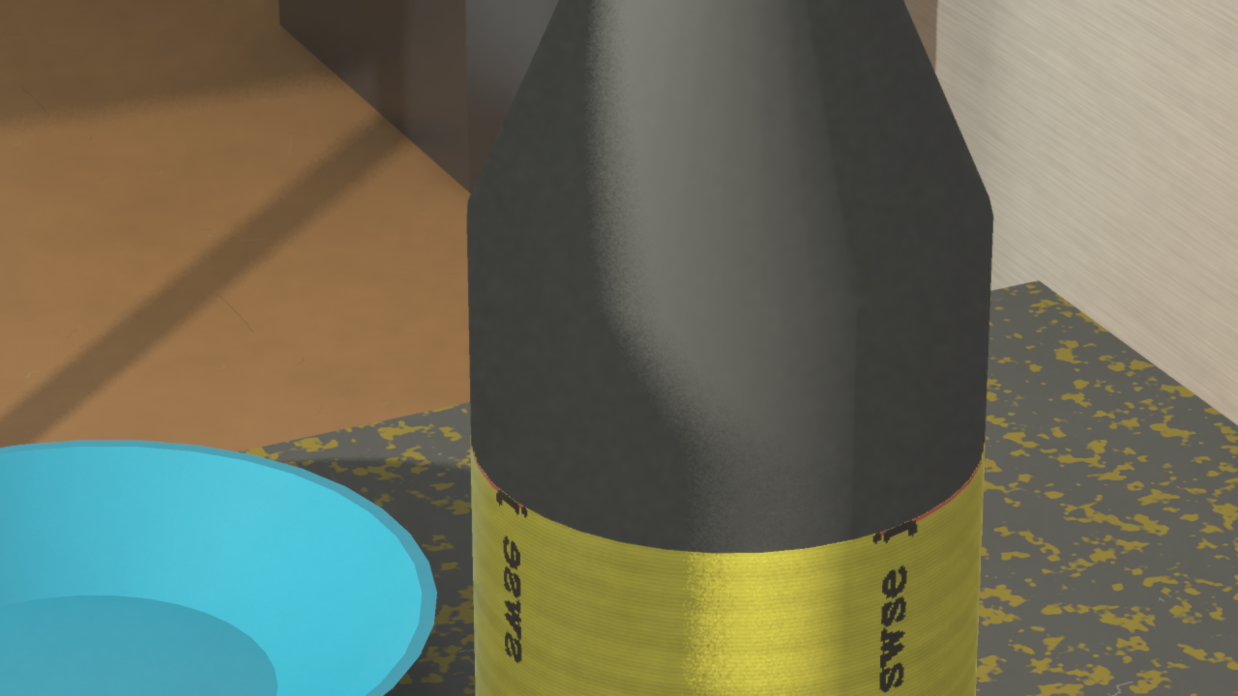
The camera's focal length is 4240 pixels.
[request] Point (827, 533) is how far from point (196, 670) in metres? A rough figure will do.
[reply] 0.29 m.
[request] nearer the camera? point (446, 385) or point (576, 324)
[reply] Point (576, 324).
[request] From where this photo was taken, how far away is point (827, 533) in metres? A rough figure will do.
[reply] 0.59 m.
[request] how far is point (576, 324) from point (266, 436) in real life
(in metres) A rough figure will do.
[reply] 1.79 m.
